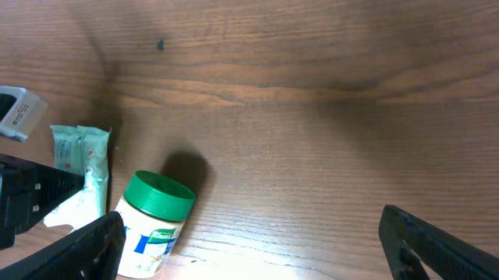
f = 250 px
Would a leftward swipe starting at the green lid, as seen by the camera, head toward the pale green crinkly plastic pouch? Answer: Yes
Which side of the pale green crinkly plastic pouch, right or left in the camera view, faces away from the green lid? Answer: Left
Working up from the photo's lower edge, would the green lid be met sooner than the pale green crinkly plastic pouch? Answer: Yes
